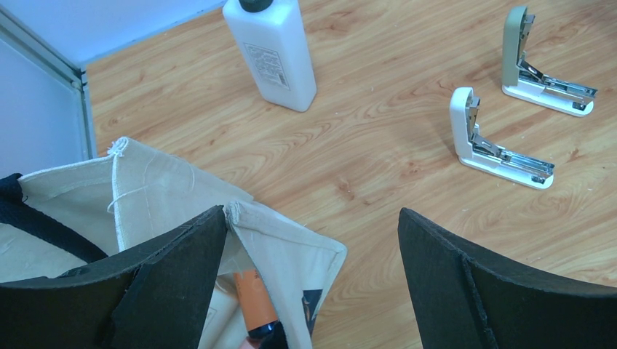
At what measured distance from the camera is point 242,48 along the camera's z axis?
0.37 metres

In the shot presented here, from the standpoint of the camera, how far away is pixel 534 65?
1.425 ft

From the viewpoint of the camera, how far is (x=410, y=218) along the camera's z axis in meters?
0.13

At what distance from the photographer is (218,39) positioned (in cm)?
53.8

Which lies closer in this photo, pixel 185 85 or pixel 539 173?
pixel 539 173

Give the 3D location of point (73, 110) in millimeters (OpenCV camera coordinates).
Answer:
(-434, -121, 562)

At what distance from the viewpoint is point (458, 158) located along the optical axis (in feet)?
1.31

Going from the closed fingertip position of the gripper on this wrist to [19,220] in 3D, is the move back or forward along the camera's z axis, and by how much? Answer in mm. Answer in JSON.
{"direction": "forward", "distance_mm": 20}

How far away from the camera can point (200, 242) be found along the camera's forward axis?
0.11 m

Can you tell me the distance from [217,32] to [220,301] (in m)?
0.44

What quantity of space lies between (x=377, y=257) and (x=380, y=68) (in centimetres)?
27.6

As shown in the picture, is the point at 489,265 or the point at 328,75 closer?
the point at 489,265

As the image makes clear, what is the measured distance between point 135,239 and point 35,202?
0.262ft

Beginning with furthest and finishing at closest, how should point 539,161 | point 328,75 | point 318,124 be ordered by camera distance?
1. point 328,75
2. point 318,124
3. point 539,161

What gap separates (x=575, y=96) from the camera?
384mm

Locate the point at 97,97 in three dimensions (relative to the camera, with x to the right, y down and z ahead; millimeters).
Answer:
(-368, -136, 529)

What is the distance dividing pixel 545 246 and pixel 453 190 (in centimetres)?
11.3

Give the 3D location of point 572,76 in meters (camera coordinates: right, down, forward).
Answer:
(0.348, -0.137, 0.420)

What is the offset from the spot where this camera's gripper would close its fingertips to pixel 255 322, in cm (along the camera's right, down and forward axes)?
(-5.9, 13.1, 17.1)

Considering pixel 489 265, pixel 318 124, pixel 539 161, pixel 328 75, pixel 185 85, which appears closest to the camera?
pixel 489 265

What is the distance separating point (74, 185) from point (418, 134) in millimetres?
374

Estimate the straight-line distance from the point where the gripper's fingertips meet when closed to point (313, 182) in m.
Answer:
0.27

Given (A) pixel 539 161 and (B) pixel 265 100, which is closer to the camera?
(A) pixel 539 161

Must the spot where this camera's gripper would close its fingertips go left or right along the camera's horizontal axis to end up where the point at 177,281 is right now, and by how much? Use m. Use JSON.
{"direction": "left", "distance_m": 0.040}

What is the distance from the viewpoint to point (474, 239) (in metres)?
0.36

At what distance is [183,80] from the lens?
516mm

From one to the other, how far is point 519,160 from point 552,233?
8.9cm
